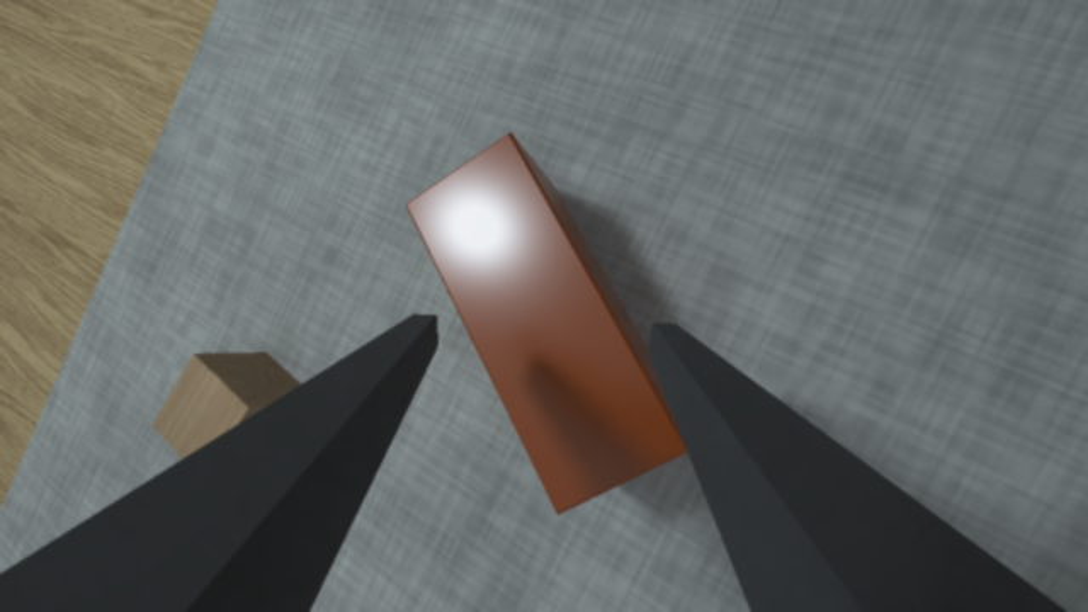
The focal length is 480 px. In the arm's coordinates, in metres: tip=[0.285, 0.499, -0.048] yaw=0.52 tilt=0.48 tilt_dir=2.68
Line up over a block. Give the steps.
Block: pixel (546, 325)
Where the gripper would land: (568, 335)
Error right in the picture ≈ -0.008 m
Error up in the picture ≈ 0.004 m
Picture right, in the arm's axes = (cos(yaw), sin(yaw)) = (cos(0.52), sin(0.52)) = (0.868, 0.497)
Picture up, in the arm's axes = (-sin(yaw), cos(yaw)) = (-0.497, 0.868)
Move = error right × picture right + error up × picture up = -0.008 × (0.868, 0.497) + 0.004 × (-0.497, 0.868) = (-0.009, -0.001) m
New position = tip + move = (0.285, 0.499) + (-0.009, -0.001) = (0.276, 0.498) m
Distance to move = √((-0.009)² + (-0.001)²) = 0.009 m
Lined up before moving (within 0.02 m)? 0.009 < 0.02, so yes
